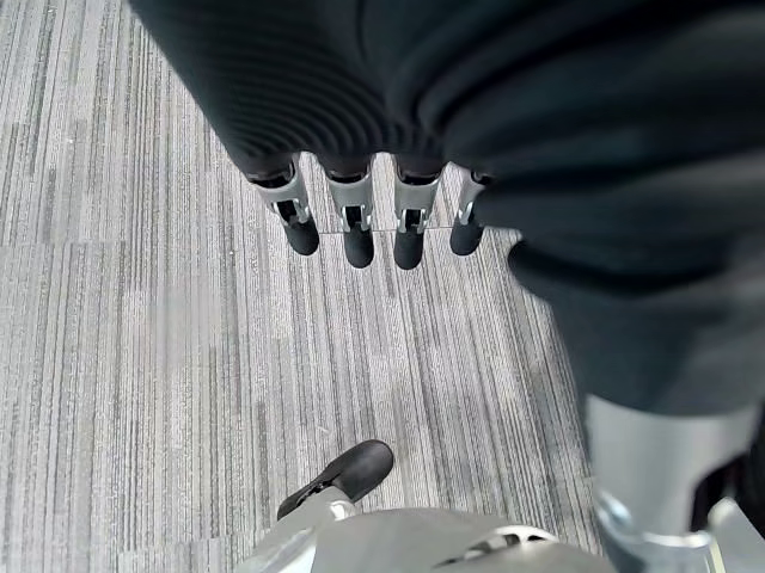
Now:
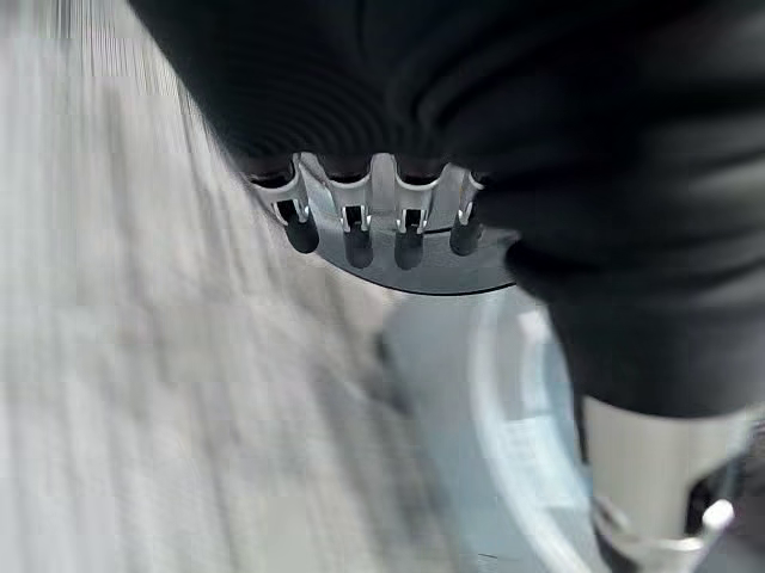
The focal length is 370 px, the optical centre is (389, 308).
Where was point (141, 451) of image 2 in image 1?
[385, 318]
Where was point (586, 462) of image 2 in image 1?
on the gripper
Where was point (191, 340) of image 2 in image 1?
hidden
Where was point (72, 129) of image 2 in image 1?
hidden
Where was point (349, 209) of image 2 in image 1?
on the gripper
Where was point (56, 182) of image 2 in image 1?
hidden
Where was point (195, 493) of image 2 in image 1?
[418, 354]
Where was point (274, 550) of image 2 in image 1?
[470, 407]
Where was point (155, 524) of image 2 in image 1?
[394, 368]
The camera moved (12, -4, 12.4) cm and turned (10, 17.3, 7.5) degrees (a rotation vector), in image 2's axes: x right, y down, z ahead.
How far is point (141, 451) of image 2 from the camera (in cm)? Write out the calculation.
Same point in image 1: (385, 318)
Lens distortion: small
Corrected for the turn = (385, 318) rotated by (-10, -17.3, -7.5) degrees = (274, 394)
Parallax in x = 274 − 141 = 133 px
Pixels from centre = 274 − 389 = -115 px
Depth = (focal length × move right − pixels from centre × move ahead) / parallax = (370 × 12 − (-115) × 12.4) / 133 = (4440 − (-1426)) / 133 = 5866 / 133 = 44.1 cm
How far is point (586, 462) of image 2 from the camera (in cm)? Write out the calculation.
Same point in image 1: it moves with the camera, so can't triangulate
Estimated depth ≈ 8.2 cm
